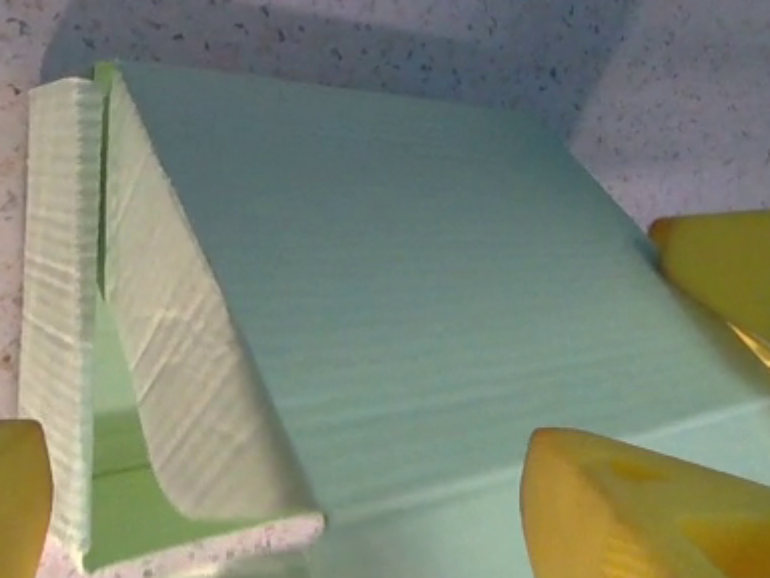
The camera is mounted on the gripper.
Relative to my fingers, the box near (434,241) is on my right.
The approach-axis offset between the TCP and the box near (434,241) is 7.3 centimeters.
